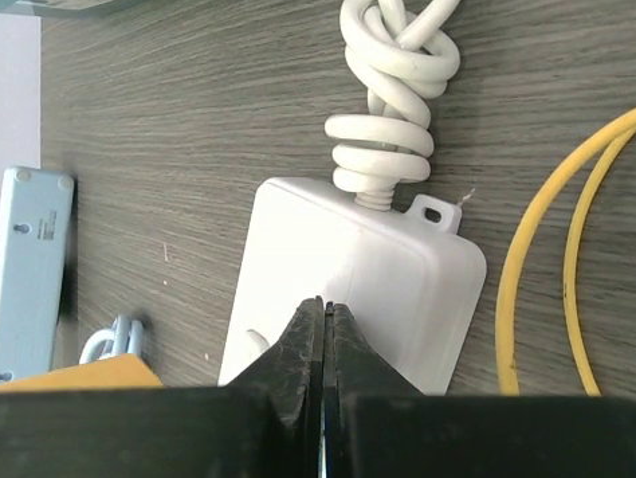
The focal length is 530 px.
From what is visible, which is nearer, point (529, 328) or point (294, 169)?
point (529, 328)

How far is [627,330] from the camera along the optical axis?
12.3 cm

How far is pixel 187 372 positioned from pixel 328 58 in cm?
18.1

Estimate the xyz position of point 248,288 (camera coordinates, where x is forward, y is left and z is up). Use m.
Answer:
(0.183, 0.024, -0.017)

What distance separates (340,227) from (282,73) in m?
0.096

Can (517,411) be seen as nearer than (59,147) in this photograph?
Yes

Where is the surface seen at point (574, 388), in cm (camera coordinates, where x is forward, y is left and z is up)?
(13.2, -6.7, -3.9)

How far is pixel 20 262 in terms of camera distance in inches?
14.98

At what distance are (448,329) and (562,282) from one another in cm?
3.2

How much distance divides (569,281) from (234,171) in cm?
16.0

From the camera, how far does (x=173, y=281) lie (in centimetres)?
29.4

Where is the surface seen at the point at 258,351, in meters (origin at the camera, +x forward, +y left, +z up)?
(0.175, 0.020, -0.037)

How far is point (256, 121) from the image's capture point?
232 millimetres

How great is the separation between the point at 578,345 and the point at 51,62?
45.3 cm

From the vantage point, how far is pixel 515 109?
14.3cm

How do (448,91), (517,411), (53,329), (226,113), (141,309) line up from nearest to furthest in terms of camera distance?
(517,411) < (448,91) < (226,113) < (141,309) < (53,329)

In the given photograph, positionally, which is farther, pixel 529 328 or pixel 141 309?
pixel 141 309

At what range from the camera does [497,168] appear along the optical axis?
0.148 metres

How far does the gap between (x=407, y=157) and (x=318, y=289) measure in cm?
4.6

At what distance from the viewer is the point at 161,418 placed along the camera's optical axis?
0.033 metres

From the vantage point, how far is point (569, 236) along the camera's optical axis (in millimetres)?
131

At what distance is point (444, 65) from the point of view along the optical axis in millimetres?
143

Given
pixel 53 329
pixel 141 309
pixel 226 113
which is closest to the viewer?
pixel 226 113
